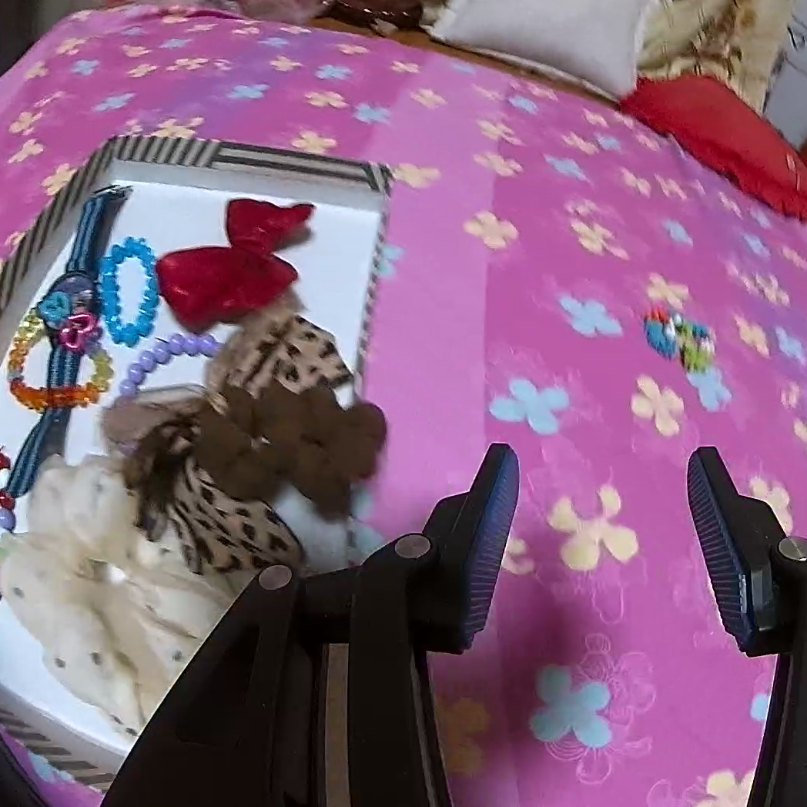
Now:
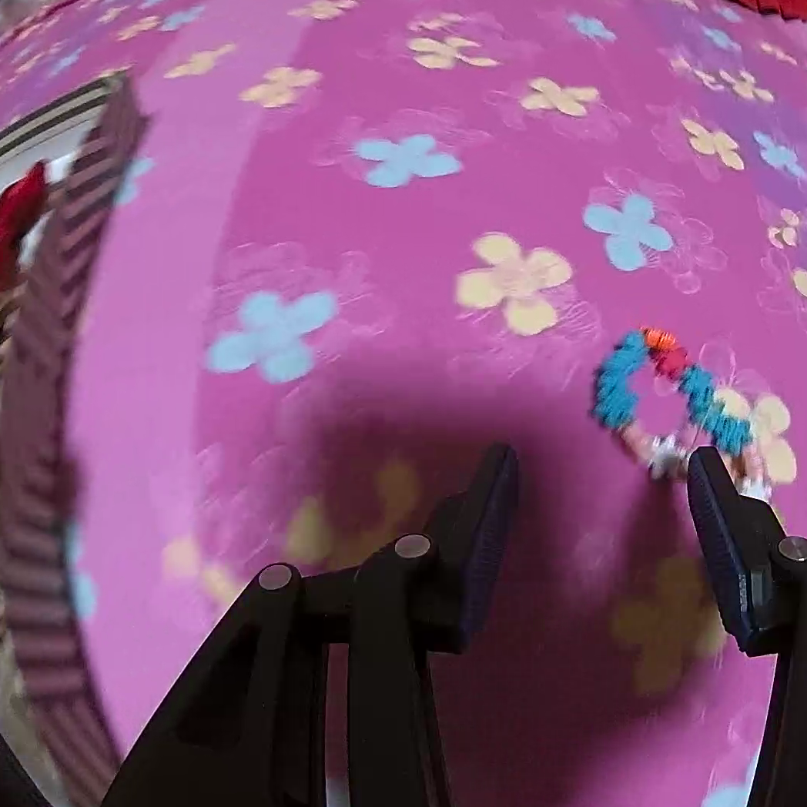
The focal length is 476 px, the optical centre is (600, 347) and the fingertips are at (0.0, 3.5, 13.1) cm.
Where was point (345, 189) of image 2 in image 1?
[559, 328]
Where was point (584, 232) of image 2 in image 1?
[687, 384]
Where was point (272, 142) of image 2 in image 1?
[500, 276]
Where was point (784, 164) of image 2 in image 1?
[792, 352]
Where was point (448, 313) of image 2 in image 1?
[628, 416]
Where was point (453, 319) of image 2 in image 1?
[631, 420]
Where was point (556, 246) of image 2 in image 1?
[675, 389]
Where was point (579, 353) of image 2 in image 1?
[689, 449]
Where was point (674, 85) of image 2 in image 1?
[729, 289]
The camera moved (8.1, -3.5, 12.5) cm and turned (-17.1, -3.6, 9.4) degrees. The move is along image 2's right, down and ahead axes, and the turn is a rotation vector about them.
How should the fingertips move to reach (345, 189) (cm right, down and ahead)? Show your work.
Same point in image 1: (559, 328)
Lens distortion: too large to triangulate
Depth ≈ 15.5 cm
Right of the camera ≈ -9.7 cm
Down from the camera ≈ -6.0 cm
Offset = (right, down, depth) - fingertips = (-9.7, -6.0, 15.5) - (0.0, 3.5, 13.1) = (-9.7, -9.5, 2.4) cm
Would closing now pinch that exact spot? no
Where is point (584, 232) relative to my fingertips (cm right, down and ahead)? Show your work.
Same point in image 1: (687, 384)
Lens distortion: small
Corrected for the turn = (687, 384) rotated by (17.1, 3.6, -9.4) degrees = (714, 222)
Parallax in x = 714 - 584 = 130 px
Pixels from centre = 714 - 600 = 114 px
Depth = (focal length × move right - pixels from centre × move ahead) / parallax = (476 × 8.1 - 114 × 12.5) / 130 = (3855.6 - 1425) / 130 = 2430.6 / 130 = 18.7 cm
Right of the camera = (x - centre x) × depth / focal length = (584 - 600) × 18.7 / 476 = -0.6 cm
Down from the camera = (y - centre y) × depth / focal length = (232 - 347) × 18.7 / 476 = -4.5 cm
Offset = (right, down, depth) - fingertips = (-0.6, -4.5, 18.7) - (0.0, 3.5, 13.1) = (-0.6, -8.0, 5.6) cm
Would closing now pinch that exact spot? no
